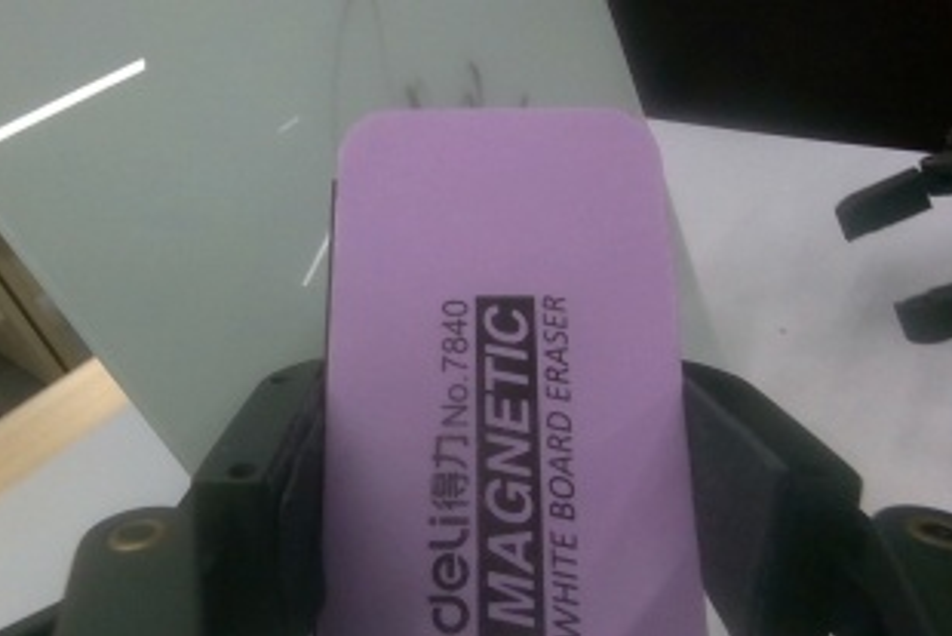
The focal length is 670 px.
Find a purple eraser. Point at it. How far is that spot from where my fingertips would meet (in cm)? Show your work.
Where the fingertips would meet: at (490, 413), depth ~ 11.4 cm
Purple eraser: at (511, 622), depth ~ 7.4 cm
Ahead = object depth - fingertip depth = 7.4 - 11.4 = -4.0 cm
Right of the fingertips ~ -0.1 cm
Down from the fingertips ~ 2.1 cm
Distance = sqrt(ahead**2 + right**2 + down**2) = sqrt((-4.0)**2 + (-0.1)**2 + 2.1**2) = 4.5 cm
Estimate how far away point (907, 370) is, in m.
0.34
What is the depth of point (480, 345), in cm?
8.0
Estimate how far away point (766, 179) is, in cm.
49.3
